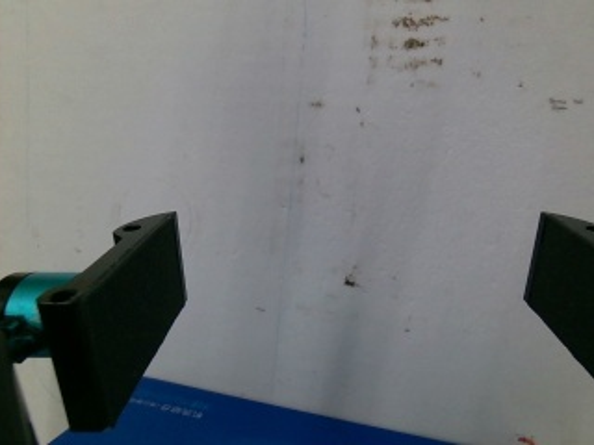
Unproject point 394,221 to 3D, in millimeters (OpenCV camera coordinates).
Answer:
(55, -1, 223)

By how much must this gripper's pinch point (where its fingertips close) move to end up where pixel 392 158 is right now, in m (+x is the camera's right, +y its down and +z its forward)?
(0.037, -0.043, 0.107)

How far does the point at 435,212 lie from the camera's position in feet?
0.71

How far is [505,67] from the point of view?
0.20 meters

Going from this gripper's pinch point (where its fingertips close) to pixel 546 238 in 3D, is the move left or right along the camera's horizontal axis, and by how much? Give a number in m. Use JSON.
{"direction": "right", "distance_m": 0.044}

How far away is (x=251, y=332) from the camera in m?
0.25

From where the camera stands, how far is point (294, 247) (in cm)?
23.8

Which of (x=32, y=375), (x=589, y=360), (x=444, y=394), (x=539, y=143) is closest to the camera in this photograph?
(x=589, y=360)

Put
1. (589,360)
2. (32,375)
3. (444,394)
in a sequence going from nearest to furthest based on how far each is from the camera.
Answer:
(589,360) → (444,394) → (32,375)

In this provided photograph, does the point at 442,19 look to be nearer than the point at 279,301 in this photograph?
Yes

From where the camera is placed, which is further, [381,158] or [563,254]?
[381,158]

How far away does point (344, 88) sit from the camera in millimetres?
222

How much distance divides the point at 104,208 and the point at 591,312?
26.2 cm

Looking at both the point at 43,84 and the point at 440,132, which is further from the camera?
the point at 43,84

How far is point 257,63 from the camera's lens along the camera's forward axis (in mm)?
231

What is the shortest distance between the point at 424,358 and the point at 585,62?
0.585ft

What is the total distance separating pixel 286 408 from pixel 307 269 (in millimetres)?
89

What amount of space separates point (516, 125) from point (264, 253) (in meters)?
0.16

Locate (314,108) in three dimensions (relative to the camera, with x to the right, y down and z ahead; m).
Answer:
(0.010, -0.064, 0.227)

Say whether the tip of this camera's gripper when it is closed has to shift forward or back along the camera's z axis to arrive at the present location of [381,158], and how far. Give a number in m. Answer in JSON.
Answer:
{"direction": "forward", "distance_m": 0.108}

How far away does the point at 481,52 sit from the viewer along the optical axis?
0.20m

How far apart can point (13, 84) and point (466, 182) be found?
0.29 meters

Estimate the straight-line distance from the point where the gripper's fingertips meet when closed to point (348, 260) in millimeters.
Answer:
120

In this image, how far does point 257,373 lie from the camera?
25.2 centimetres

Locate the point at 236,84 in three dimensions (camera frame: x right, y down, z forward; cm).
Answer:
(-3.5, -8.0, 23.5)

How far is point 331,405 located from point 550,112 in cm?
20.5

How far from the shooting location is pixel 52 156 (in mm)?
269
